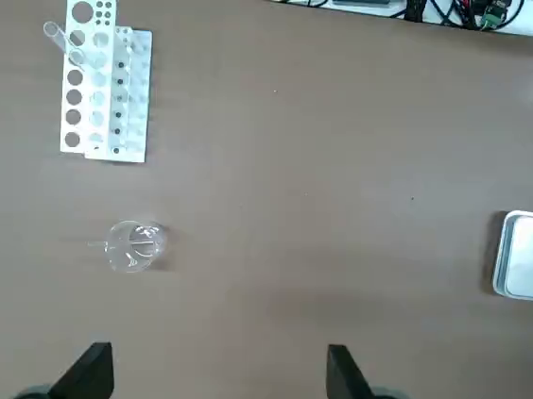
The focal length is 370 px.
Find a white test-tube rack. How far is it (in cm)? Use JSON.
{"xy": [106, 56], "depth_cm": 52.2}
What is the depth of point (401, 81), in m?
0.623
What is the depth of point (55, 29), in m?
0.485
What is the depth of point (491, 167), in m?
0.634
